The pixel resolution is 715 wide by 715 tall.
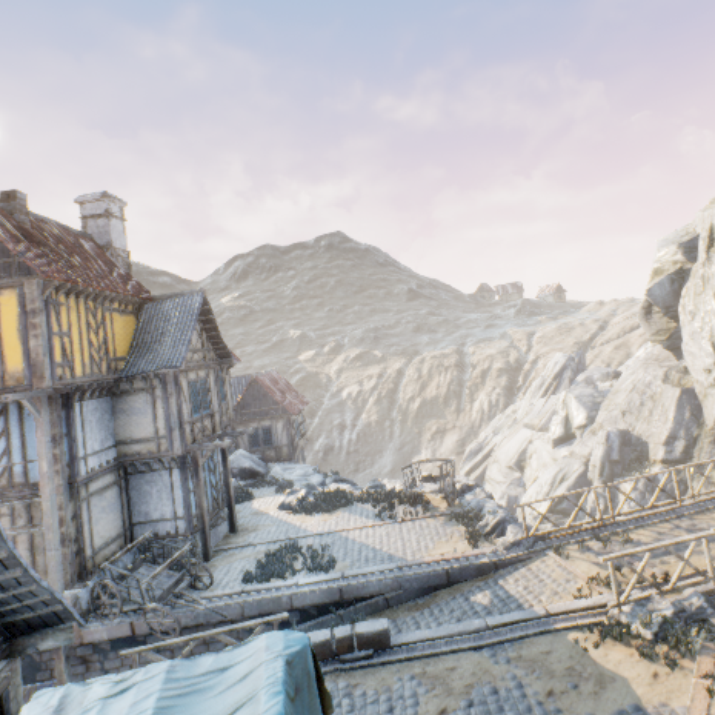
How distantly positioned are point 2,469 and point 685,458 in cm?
3460

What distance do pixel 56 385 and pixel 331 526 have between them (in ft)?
36.7

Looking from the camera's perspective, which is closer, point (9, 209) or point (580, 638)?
point (580, 638)

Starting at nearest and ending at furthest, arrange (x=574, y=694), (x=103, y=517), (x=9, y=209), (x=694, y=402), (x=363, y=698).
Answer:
(x=574, y=694) → (x=363, y=698) → (x=9, y=209) → (x=103, y=517) → (x=694, y=402)

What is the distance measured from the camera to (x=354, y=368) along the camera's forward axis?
264 feet

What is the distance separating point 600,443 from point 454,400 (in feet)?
95.3

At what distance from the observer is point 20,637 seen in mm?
7297

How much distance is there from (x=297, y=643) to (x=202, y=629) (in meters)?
10.3

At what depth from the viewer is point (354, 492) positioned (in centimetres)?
2346

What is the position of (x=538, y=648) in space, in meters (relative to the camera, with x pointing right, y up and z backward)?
(3.86, -6.05, -10.91)

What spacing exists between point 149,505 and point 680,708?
652 inches

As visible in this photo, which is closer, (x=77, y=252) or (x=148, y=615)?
(x=148, y=615)

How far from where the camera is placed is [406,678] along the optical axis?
1074cm

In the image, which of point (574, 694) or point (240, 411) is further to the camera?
point (240, 411)

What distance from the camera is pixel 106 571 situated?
667 inches

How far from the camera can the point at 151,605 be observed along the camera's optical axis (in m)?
14.8

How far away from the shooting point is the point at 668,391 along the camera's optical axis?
33.7 metres

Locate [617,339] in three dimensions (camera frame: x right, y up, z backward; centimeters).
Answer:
(3352, 251, -6174)

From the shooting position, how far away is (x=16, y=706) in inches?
274

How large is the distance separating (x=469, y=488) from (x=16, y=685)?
1686 cm

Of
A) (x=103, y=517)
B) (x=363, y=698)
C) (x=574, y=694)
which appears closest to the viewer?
(x=574, y=694)

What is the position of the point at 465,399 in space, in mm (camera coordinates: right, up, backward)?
(14015, -5100, -63676)

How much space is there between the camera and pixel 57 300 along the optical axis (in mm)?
14766
